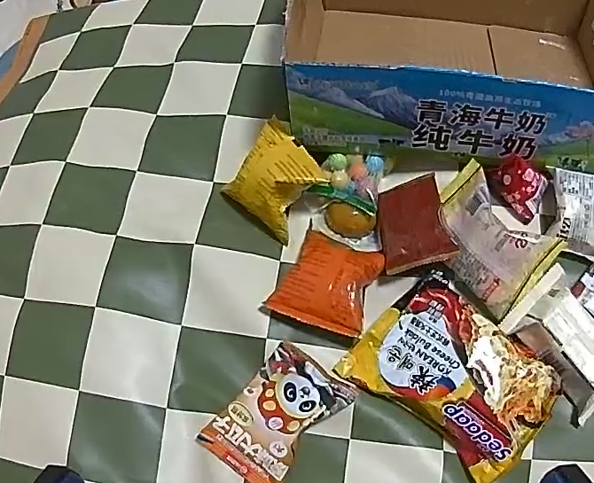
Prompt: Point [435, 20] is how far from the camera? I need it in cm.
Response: Around 63.6 cm.

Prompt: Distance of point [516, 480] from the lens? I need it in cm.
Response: Roughly 39.2 cm.

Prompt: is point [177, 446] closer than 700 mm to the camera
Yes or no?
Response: yes

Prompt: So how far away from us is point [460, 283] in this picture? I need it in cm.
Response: Estimated at 46.8 cm.

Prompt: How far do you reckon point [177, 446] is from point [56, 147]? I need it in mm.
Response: Somewhere around 354 mm.

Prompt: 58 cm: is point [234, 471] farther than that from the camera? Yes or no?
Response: no

